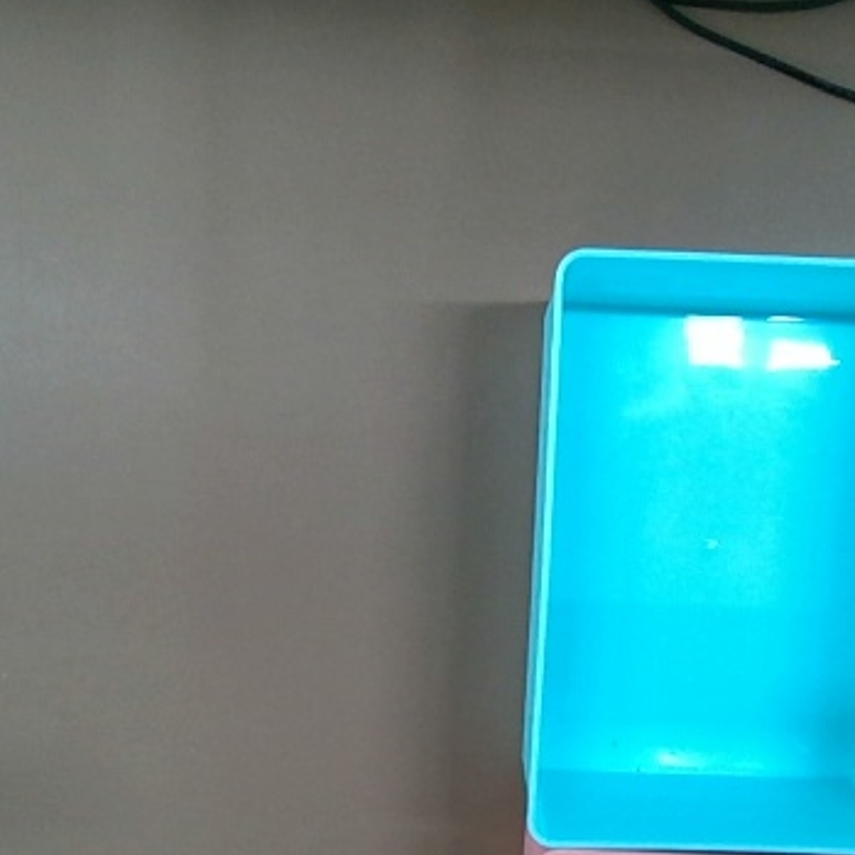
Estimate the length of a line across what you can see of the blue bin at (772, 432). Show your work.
Real size ≈ 32.4 cm
Edge pixels: (755, 851), (784, 259)
Size in the image = sqrt((784 - 755)^2 + (851 - 259)^2) = 593 px
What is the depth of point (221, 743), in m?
0.61
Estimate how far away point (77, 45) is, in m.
0.57
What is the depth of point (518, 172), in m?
0.58
